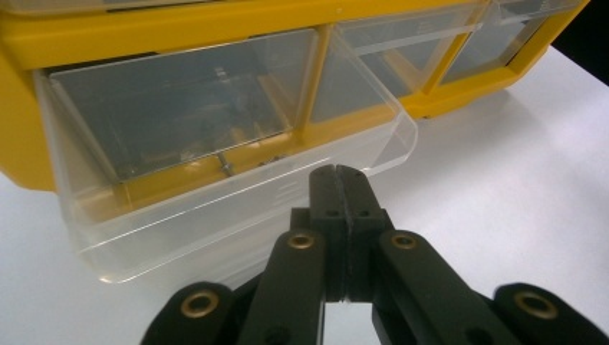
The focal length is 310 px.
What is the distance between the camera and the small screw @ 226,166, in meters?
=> 0.19
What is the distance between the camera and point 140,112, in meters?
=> 0.14
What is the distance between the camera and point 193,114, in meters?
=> 0.16
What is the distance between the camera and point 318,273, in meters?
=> 0.06
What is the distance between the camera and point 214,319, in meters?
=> 0.05
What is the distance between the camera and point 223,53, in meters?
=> 0.14
